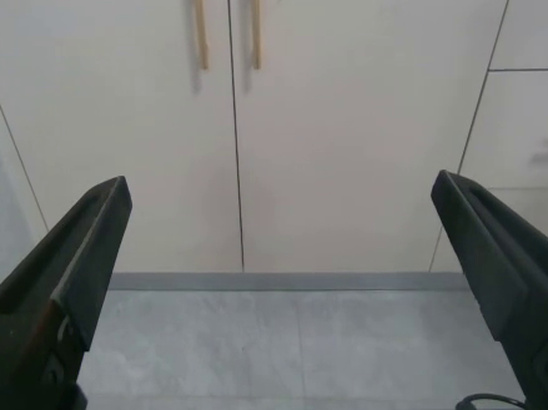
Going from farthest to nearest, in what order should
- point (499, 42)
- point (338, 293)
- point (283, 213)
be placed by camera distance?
point (338, 293), point (283, 213), point (499, 42)

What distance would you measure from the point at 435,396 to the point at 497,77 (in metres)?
0.61

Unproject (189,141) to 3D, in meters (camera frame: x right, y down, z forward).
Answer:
(-0.155, -0.115, 0.730)

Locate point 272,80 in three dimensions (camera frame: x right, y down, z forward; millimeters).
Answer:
(-3, -206, 672)

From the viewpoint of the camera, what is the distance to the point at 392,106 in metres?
0.71

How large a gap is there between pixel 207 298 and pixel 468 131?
67.5 centimetres

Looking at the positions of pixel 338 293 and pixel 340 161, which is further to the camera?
pixel 338 293

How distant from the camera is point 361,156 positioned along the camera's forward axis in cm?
76.1

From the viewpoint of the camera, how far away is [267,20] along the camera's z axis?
61.8 cm

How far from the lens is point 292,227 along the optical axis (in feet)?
2.81

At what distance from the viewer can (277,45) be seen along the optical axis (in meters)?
0.64

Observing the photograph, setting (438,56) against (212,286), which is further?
(212,286)

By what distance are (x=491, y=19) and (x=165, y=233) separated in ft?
2.28

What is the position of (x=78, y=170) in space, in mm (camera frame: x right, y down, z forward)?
(-371, -66, 747)

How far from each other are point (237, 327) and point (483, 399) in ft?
1.71

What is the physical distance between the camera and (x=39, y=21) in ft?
1.96

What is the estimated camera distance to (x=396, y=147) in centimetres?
75.3

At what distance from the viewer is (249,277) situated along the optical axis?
3.187ft

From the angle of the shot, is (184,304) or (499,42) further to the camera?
(184,304)

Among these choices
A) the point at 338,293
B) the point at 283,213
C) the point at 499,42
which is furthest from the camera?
the point at 338,293

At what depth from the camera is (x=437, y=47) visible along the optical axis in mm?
652

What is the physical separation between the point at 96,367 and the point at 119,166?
0.44 meters

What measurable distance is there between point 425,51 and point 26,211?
31.13 inches
